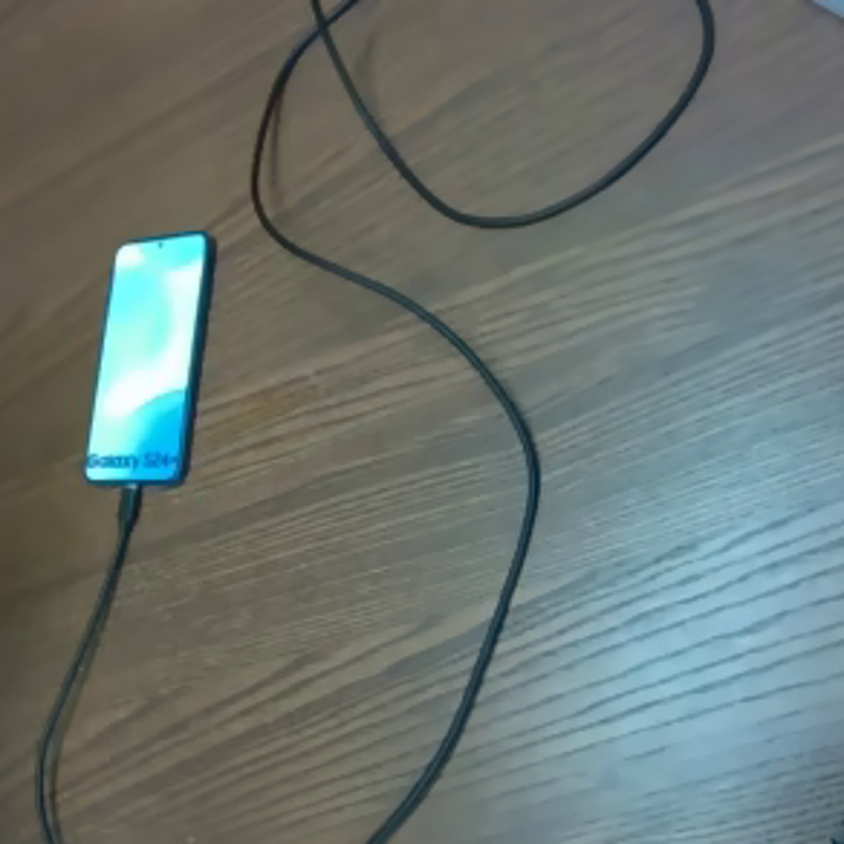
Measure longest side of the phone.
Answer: 15.5 centimetres
